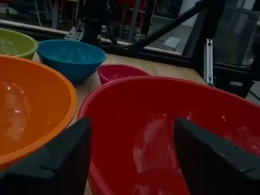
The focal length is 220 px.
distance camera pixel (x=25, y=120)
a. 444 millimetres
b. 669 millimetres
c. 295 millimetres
c. 295 millimetres
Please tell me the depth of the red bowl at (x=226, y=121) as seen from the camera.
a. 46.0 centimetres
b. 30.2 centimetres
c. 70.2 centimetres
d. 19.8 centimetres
b. 30.2 centimetres
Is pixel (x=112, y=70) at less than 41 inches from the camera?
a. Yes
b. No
a. Yes
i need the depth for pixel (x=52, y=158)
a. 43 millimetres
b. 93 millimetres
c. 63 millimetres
c. 63 millimetres
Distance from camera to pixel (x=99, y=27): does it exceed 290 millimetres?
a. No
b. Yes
b. Yes
